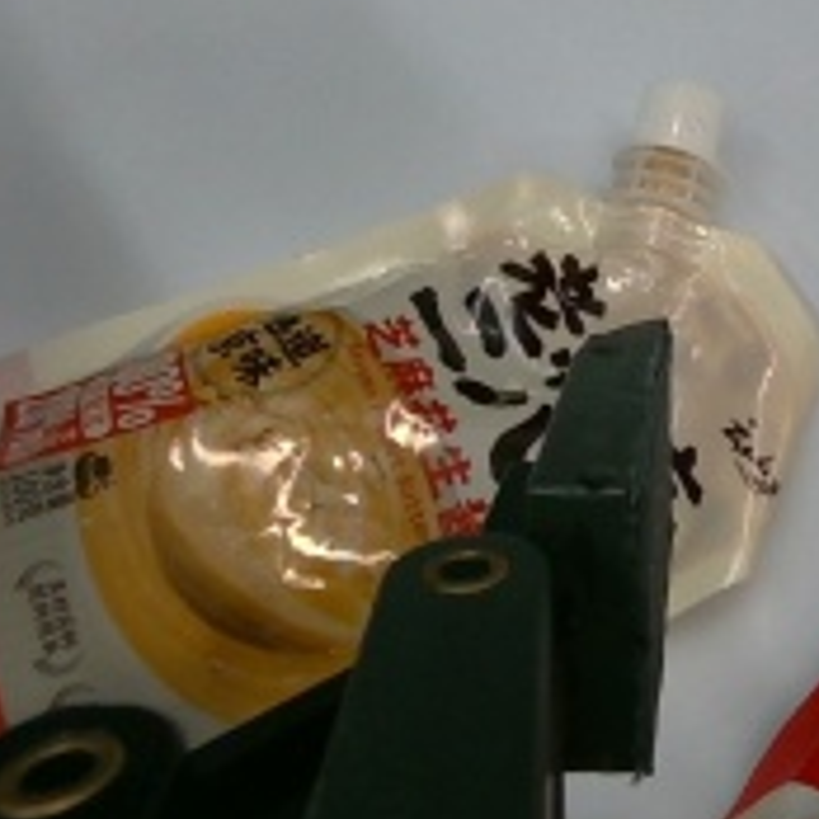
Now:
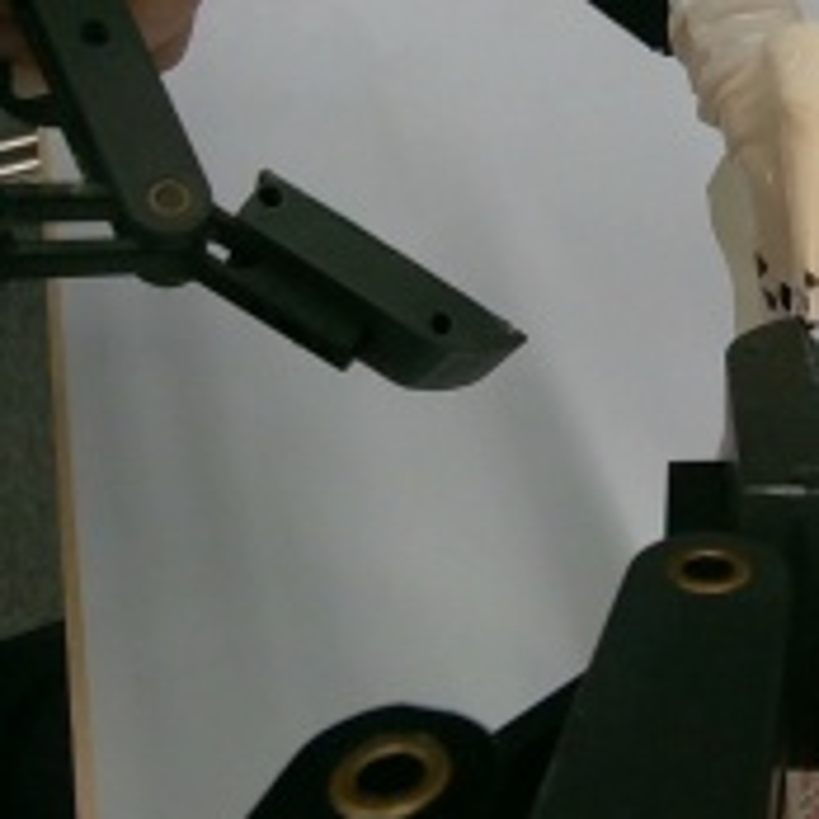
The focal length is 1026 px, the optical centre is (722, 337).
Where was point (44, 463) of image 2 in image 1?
out of view
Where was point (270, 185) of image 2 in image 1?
moved
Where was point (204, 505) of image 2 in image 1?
out of view
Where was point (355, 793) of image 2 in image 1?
on the gripper
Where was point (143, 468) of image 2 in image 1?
out of view
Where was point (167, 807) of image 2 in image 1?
out of view
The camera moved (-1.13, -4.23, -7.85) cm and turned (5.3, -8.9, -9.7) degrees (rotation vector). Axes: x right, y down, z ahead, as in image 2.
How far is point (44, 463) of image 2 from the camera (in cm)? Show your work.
Match in image 1: out of view, so can't triangulate
Estimated depth ≈ 98.4 cm
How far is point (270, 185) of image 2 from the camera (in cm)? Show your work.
Match in image 1: it moved, so can't triangulate
Estimated depth ≈ 14.3 cm
